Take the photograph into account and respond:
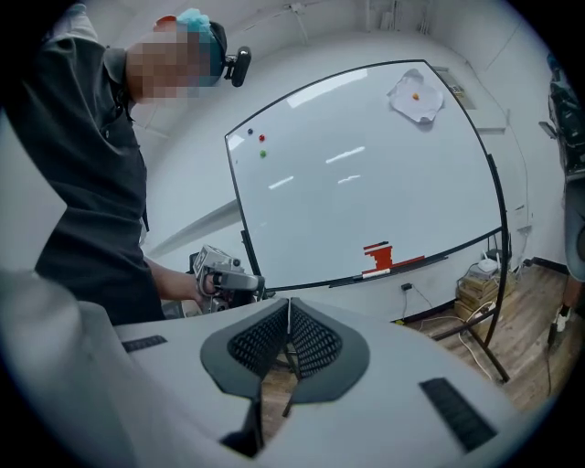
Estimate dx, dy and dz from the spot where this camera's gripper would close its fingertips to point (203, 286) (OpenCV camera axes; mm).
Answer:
(-169, 54, 130)

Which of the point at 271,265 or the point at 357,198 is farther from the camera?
the point at 271,265

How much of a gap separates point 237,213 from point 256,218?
661 millimetres

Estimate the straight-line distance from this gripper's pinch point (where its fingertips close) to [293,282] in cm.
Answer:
52.3

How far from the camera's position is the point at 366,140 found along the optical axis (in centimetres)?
42.6

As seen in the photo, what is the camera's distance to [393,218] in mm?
429

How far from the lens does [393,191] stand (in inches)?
16.47

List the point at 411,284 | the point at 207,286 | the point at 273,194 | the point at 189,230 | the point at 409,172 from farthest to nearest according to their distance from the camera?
the point at 189,230, the point at 411,284, the point at 273,194, the point at 409,172, the point at 207,286

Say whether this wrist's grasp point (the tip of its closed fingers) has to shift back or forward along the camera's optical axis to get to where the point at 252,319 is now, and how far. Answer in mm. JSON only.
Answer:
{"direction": "back", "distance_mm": 35}

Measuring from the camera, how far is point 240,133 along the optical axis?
0.619m

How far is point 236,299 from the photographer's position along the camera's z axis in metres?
0.249

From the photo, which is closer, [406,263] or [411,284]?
[406,263]

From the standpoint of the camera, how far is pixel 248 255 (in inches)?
26.21

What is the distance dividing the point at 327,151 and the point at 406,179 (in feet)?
1.020

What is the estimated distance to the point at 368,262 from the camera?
0.475 meters

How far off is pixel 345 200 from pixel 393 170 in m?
0.210

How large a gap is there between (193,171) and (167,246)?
1.267 m

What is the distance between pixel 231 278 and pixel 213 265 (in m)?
0.067

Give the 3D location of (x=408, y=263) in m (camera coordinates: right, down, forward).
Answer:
(0.426, 0.115, 0.417)

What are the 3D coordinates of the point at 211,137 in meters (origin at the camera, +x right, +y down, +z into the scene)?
(-0.857, -1.009, 1.179)

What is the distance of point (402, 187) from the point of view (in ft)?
1.325

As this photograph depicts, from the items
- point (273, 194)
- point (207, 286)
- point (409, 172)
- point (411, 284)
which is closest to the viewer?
point (207, 286)

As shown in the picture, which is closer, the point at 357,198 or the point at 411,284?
the point at 357,198

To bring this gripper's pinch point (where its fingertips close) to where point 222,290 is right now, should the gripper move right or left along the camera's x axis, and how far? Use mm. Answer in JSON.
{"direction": "left", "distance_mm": 131}

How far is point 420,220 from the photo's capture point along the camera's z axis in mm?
391

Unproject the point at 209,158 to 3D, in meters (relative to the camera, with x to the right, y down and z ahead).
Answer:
(-0.849, -0.760, 1.203)

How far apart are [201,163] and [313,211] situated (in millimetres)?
1442
